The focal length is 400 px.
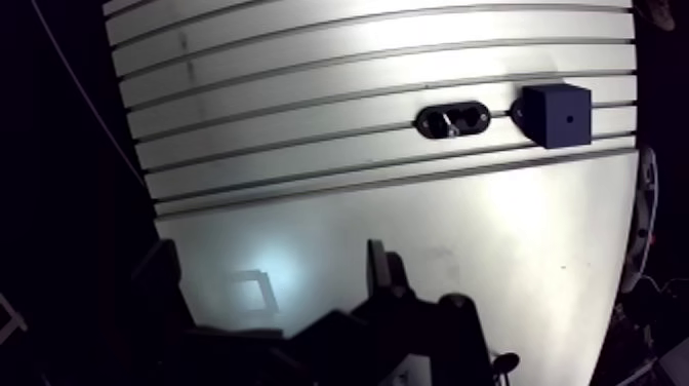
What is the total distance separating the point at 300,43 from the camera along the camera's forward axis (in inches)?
18.99

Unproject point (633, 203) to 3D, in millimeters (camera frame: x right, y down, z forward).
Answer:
(504, 0, 539)

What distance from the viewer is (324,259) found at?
0.589 metres

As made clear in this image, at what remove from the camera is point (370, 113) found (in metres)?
0.516

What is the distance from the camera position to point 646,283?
1.710 meters

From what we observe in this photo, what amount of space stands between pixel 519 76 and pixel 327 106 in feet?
0.898

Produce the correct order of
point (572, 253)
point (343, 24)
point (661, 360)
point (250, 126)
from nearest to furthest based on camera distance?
point (343, 24) → point (250, 126) → point (572, 253) → point (661, 360)

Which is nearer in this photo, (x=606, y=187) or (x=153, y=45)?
(x=153, y=45)

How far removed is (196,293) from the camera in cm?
62.0

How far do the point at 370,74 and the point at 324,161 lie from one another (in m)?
0.136

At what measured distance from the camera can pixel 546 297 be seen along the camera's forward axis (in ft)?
2.008

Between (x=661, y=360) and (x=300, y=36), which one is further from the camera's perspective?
(x=661, y=360)

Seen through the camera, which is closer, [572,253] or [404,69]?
[404,69]

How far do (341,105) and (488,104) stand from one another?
203mm

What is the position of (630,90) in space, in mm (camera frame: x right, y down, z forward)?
(459, -179, 479)

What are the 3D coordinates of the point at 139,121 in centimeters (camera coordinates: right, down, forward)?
(-30.0, -12.3, 52.5)

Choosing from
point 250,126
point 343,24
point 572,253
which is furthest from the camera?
point 572,253

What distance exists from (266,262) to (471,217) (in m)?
0.317

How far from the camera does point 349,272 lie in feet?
1.960

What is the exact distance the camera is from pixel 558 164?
523mm

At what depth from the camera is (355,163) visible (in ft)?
1.782

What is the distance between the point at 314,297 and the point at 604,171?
512 millimetres

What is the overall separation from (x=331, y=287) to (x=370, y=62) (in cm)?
34.2
